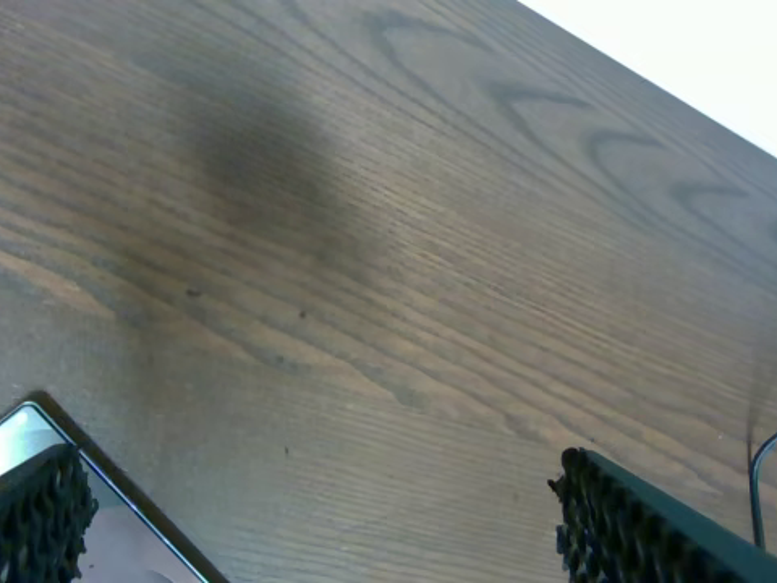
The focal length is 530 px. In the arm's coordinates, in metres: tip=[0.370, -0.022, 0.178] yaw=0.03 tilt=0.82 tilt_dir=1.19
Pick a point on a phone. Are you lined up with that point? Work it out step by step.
Phone: at (131, 553)
Going straight down, the gripper lands at: (187, 456)
Offset right in the image ~ -0.021 m
Offset up in the image ~ -0.043 m
Image right, in the arm's axes = (cos(yaw), sin(yaw)) = (cos(0.03), sin(0.03)) = (1.000, 0.030)
Image up, in the arm's axes = (-sin(yaw), cos(yaw)) = (-0.030, 1.000)
Move = offset right * image right + offset up * image up = -0.021 * (1.000, 0.030) + (-0.043) * (-0.030, 1.000) = (-0.020, -0.044) m
Target = tip + move = (0.370, -0.022) + (-0.020, -0.044) = (0.350, -0.066) m
Length of the move = sqrt((-0.020)**2 + (-0.044)**2) = 0.048 m
Lined up (within 0.02 m)? 0.048 >= 0.02, so no
